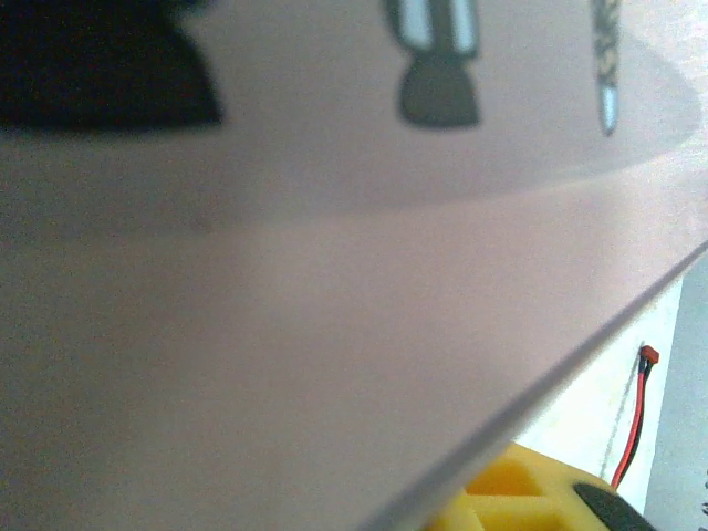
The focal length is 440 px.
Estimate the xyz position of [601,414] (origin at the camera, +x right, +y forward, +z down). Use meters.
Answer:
(0.186, 0.314, 0.106)

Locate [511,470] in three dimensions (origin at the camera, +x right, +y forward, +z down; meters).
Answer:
(0.025, 0.065, 0.031)

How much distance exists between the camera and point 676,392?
507 mm

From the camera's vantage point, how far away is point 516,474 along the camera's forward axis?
0.065 meters

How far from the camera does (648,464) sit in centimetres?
43.2

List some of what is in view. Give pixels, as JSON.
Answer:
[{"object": "pink tin box", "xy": [277, 332]}]

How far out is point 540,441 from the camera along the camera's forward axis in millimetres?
242

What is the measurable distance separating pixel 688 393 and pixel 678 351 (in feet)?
0.163

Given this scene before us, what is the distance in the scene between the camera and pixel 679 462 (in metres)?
0.483

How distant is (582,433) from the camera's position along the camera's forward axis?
0.289 metres

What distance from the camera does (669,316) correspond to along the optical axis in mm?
443

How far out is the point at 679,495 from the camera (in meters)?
0.473

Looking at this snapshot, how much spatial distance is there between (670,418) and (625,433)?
20.9cm
